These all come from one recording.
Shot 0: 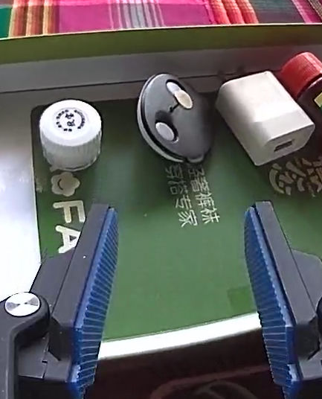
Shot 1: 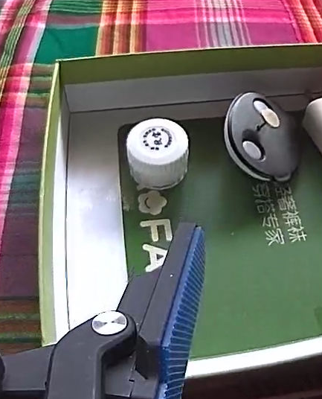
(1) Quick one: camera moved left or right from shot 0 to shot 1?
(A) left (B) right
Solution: A
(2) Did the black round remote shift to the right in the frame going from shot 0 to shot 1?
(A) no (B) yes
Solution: B
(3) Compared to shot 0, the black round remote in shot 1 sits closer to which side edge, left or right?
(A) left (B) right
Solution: B
